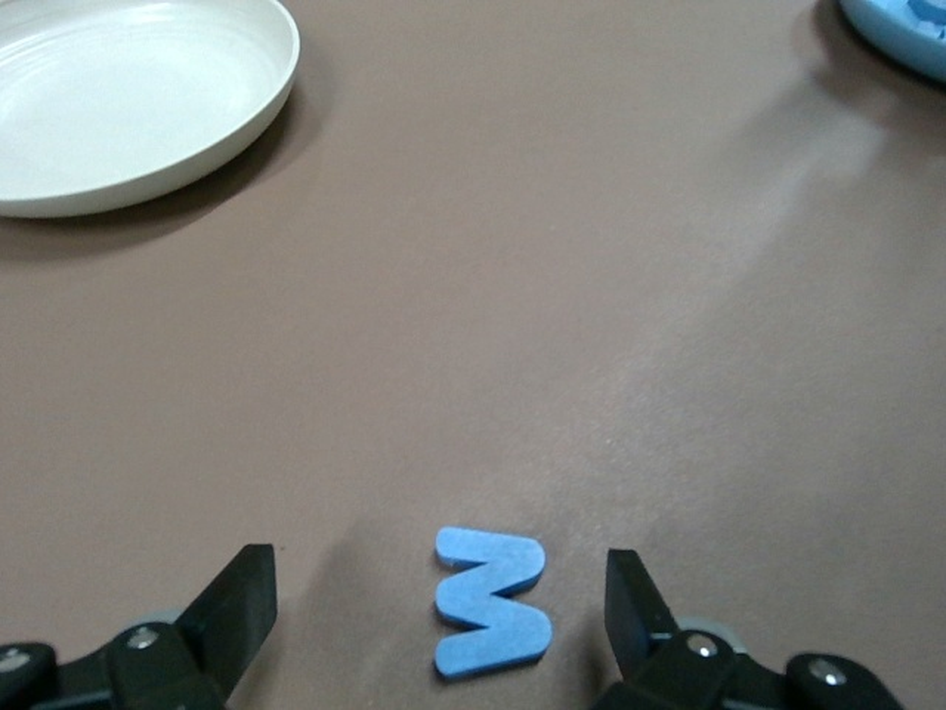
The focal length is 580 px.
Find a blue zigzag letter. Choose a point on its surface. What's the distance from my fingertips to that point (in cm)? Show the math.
Where the fingertips would meet: pixel (441, 578), depth ≈ 16.4 cm
Blue zigzag letter: pixel (510, 635), depth ≈ 15.0 cm
Forward = object depth - fingertip depth = 15.0 - 16.4 = -1.4 cm
Right of the fingertips ≈ 1.9 cm
Down from the fingertips ≈ 1.0 cm
Distance = sqrt(forward^2 + right^2 + down^2) = sqrt((-1.4)^2 + 1.9^2 + 1.0^2) = 2.6 cm
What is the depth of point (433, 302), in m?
0.224
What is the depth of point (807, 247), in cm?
23.9
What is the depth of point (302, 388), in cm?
20.2
